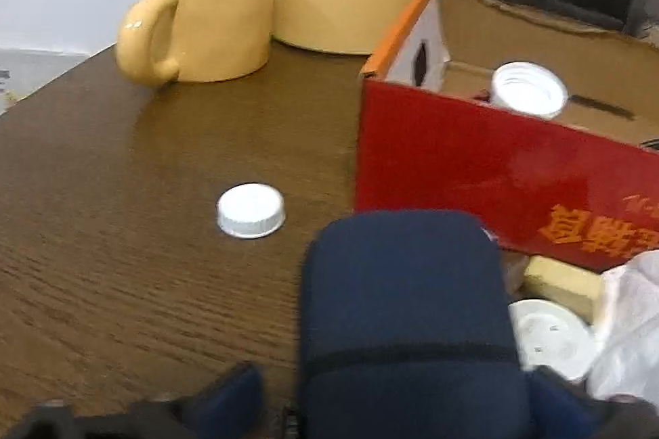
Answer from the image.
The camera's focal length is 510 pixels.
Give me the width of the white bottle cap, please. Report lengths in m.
0.031 metres
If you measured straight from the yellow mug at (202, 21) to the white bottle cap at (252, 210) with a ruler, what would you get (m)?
0.174 metres
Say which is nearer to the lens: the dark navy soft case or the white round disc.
The dark navy soft case
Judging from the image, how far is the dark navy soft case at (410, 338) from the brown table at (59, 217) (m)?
0.186 metres
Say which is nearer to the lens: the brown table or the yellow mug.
The brown table
